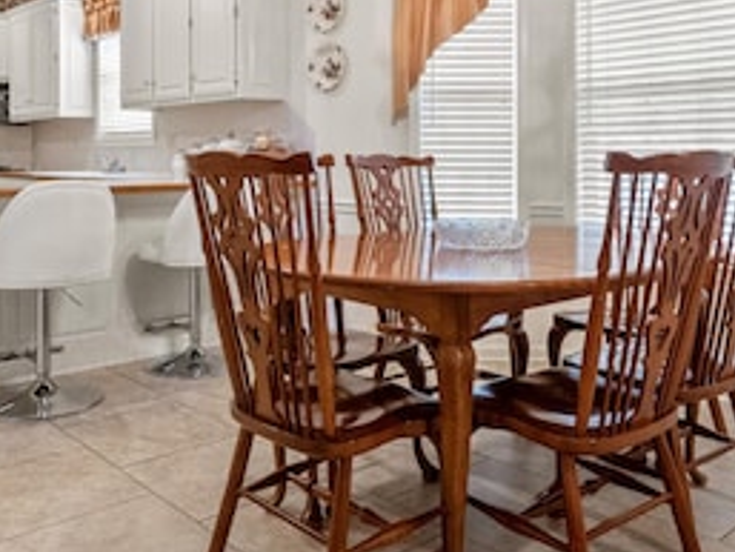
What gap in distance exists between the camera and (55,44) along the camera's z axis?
6.25 metres

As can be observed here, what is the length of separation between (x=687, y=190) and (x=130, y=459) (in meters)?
2.00

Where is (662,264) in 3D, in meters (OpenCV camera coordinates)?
(0.64, -0.04, 1.78)

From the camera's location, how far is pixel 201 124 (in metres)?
5.31

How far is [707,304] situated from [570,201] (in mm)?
1680

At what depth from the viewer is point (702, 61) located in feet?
11.0

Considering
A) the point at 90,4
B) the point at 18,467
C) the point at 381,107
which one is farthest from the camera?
the point at 90,4

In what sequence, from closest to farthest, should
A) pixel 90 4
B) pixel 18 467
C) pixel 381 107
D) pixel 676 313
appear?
pixel 676 313 → pixel 18 467 → pixel 381 107 → pixel 90 4

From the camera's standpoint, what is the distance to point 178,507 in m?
2.45

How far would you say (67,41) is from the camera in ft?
20.3

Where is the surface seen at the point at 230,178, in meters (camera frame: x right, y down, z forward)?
(-0.31, -0.22, 1.75)

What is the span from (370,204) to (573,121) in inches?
45.3

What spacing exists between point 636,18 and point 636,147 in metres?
0.57

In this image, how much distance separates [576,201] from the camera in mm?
3790

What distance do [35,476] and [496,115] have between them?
2.55 m

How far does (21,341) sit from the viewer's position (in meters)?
3.61

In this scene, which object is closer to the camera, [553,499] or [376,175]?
[553,499]

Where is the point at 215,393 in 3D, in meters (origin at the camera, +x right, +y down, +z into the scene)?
(-0.66, 0.48, 3.54)

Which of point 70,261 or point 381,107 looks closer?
point 70,261

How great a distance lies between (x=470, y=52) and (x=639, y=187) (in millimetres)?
2342

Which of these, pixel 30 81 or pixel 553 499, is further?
pixel 30 81

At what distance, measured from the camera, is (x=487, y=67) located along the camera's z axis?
12.7 feet

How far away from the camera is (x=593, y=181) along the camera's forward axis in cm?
372
